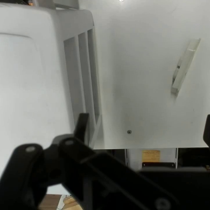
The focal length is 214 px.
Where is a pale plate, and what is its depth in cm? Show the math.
Position in the image: (186, 67)
Endpoints: (171, 94), (194, 39)
Size in pixels = sqrt((194 - 171)**2 + (94 - 39)**2) = 60 px
Physical size ~ 9.2 cm
Depth = focal length * physical size / size in pixels = 214 * 9.2 / 60 = 32.8 cm
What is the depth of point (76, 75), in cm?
23.6
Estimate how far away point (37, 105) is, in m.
0.201
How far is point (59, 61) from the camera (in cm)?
18.1
